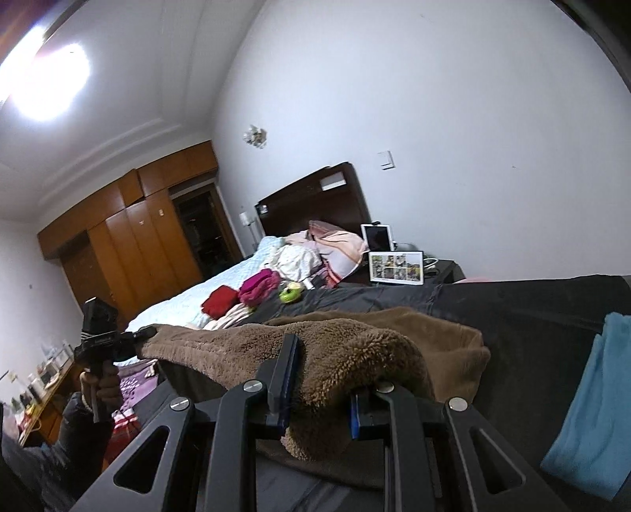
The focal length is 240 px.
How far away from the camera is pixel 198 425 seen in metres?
0.061

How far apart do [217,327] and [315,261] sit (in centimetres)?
78.7

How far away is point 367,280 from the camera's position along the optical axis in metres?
1.219

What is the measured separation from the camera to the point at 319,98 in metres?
1.204

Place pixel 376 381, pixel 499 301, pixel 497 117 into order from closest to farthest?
pixel 376 381 < pixel 499 301 < pixel 497 117

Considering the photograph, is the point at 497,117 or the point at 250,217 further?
the point at 250,217

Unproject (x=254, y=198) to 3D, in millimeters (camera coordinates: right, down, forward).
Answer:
(-762, -945, 2730)

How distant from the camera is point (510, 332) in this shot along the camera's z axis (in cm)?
32.1

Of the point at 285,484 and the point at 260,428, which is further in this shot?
the point at 285,484

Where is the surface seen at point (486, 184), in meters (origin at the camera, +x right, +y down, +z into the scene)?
(0.672, -0.373, 0.758)

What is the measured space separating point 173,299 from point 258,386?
94.71 inches

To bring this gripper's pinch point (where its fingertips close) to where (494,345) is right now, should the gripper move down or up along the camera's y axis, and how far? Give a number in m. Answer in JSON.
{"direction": "down", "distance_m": 0.077}

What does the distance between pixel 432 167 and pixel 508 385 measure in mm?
970

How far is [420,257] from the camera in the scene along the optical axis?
92.5cm

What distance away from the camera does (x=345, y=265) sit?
4.326ft

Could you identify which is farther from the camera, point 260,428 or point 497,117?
point 497,117

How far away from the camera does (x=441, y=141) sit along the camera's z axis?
2.696 ft

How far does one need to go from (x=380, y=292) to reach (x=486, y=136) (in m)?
0.749

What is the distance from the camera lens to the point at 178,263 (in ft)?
10.558

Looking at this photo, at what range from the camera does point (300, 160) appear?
66.42 inches

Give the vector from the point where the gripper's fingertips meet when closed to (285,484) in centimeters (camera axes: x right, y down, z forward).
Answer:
(-4.4, 22.9, 9.6)

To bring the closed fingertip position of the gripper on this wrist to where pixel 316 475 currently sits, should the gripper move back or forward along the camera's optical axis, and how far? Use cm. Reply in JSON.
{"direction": "forward", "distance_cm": 10.0}

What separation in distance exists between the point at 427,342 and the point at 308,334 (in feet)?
1.094

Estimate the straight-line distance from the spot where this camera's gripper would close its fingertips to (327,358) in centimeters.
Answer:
3.8

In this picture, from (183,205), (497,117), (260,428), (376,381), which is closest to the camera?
(260,428)

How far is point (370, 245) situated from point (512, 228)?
73.4 cm

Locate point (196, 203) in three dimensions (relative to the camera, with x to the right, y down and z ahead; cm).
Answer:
(-230.9, -139.6, 402.0)
